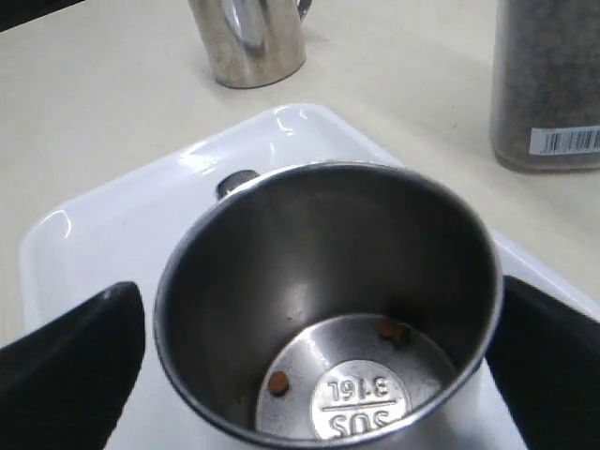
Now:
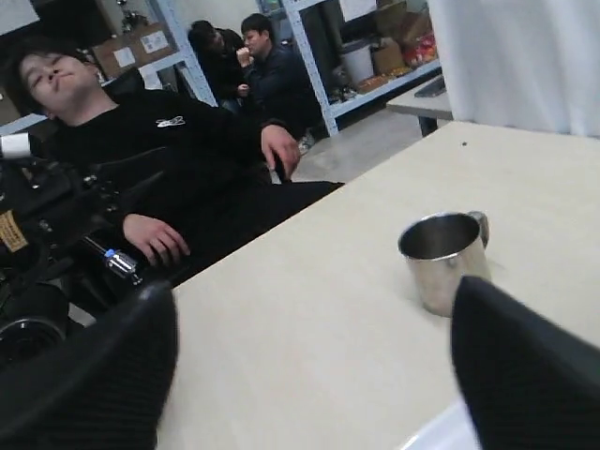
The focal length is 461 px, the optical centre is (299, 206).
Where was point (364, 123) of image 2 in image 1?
out of view
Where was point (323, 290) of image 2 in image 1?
[101, 61]
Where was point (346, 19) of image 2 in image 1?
out of view
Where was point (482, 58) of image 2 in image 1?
out of view
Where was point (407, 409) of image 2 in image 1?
on the gripper
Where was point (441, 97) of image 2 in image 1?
out of view
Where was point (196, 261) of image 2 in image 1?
out of view
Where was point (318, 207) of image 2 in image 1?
out of view
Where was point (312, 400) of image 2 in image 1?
[22, 169]
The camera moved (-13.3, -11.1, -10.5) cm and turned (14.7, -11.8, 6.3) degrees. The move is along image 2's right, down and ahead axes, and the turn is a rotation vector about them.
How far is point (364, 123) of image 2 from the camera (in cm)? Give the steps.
Same point in image 1: out of view, so can't triangulate
Depth ≈ 352.1 cm
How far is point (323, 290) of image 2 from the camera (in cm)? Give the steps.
Same point in image 1: (101, 61)
Lens distortion: small
Corrected for the turn = (101, 61) rotated by (-14.7, 11.8, -6.3) degrees = (204, 204)
Disparity in x = 204 - 323 = -119 px
Pixels from centre = 204 - 299 = -95 px
Depth = (focal length · move right - pixels from centre · move ahead) / disparity = (461 · (-13.3) - (-95) · (-10.5)) / (-119) = (-6131.3 - 997.5) / (-119) = -7128.8 / (-119) = 59.9 cm
